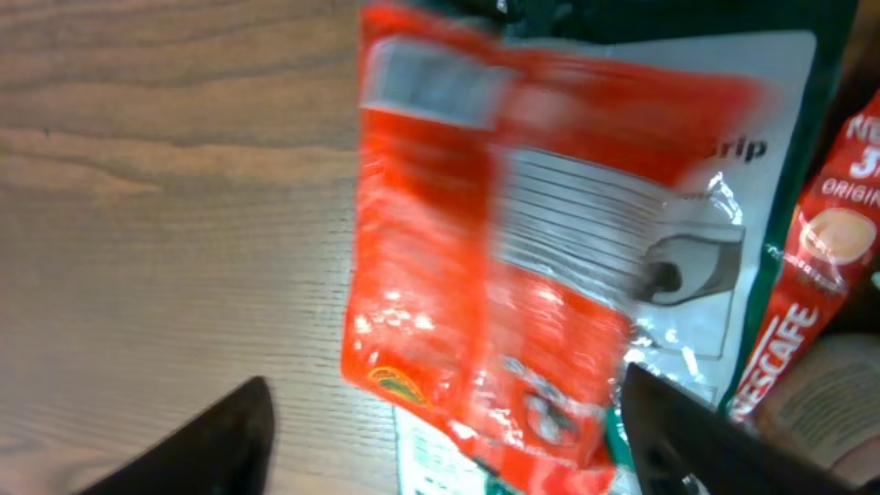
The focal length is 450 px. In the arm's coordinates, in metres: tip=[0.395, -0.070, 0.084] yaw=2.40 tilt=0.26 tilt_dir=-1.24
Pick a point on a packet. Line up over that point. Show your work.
Packet: at (832, 245)
Going straight down, the gripper lands at: (470, 315)
Gap right in the image ~ 0.109 m
Gap up in the image ~ 0.022 m
Image right, in the arm's axes = (cos(yaw), sin(yaw)) = (cos(2.40), sin(2.40)) = (-0.737, 0.675)
Image up, in the arm's axes = (-sin(yaw), cos(yaw)) = (-0.675, -0.737)
Move = gap right * image right + gap up * image up = 0.109 * (-0.737, 0.675) + 0.022 * (-0.675, -0.737) = (-0.095, 0.057) m
Goal = tip + move = (0.395, -0.070) + (-0.095, 0.057) = (0.300, -0.013) m
Distance to move = sqrt((-0.095)**2 + 0.057**2) = 0.111 m
Lined up before the move (within 0.02 m)? 0.111 >= 0.02, so no
